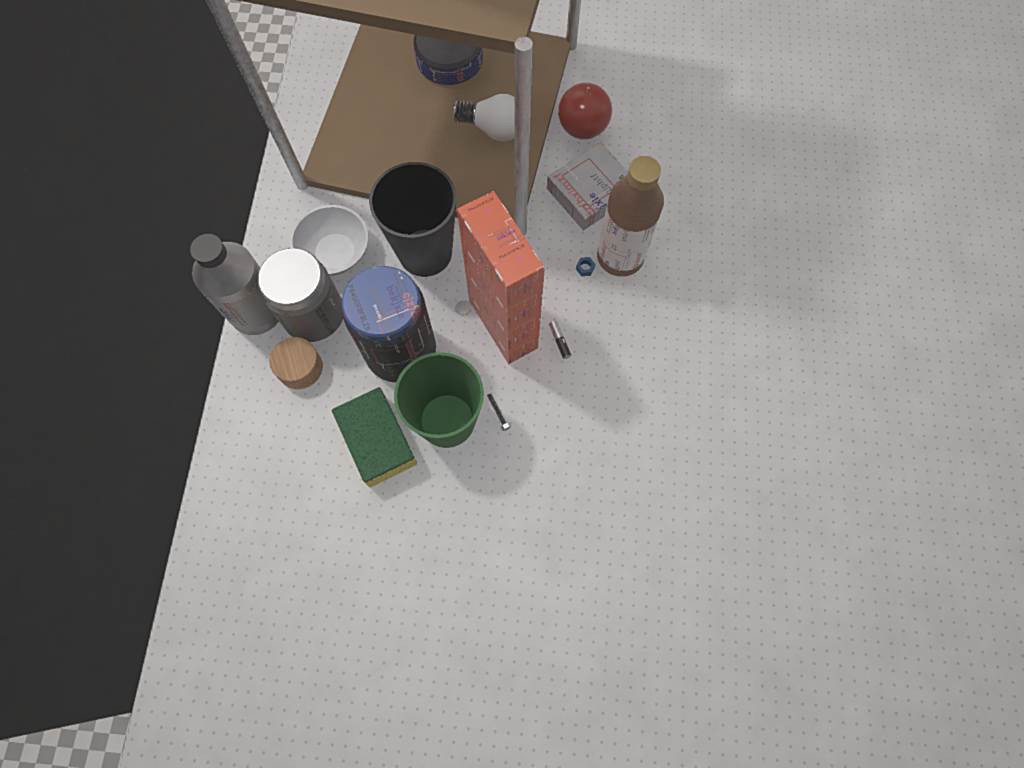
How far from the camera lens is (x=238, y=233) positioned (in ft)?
5.274

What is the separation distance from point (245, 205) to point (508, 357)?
109.5 centimetres

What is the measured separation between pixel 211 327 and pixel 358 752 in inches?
41.88

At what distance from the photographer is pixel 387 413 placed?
0.757 metres

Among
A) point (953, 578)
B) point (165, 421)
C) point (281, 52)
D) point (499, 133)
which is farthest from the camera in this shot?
point (281, 52)

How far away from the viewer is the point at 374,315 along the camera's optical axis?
685mm

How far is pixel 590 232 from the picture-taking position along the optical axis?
0.862m

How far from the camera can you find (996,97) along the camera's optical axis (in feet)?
3.027

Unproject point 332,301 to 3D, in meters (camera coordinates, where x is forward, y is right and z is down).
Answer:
(0.774, -0.190, -0.087)

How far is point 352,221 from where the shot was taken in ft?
2.774

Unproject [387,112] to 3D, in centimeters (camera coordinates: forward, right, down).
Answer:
(90.3, -15.4, -33.5)

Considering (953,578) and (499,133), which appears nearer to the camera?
(953,578)

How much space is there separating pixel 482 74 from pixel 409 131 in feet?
0.403

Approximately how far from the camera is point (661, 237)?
86.0 cm

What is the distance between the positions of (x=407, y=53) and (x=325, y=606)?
2.219 ft

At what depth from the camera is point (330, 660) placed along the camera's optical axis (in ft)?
2.333

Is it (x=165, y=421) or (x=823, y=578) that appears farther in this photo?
(x=165, y=421)
